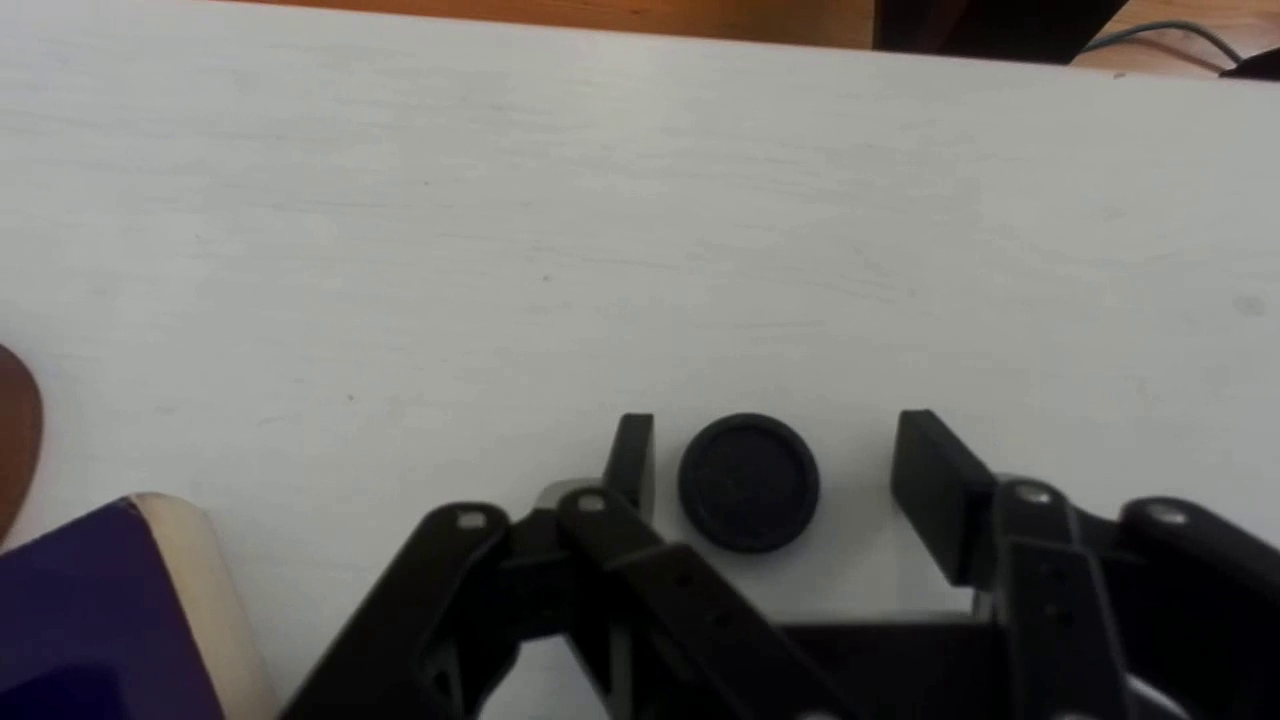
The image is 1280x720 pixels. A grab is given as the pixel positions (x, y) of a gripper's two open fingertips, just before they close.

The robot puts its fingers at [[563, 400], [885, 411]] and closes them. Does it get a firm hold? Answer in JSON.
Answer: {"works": false, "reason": "slips"}

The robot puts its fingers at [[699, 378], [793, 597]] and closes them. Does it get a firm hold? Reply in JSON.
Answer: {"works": true}

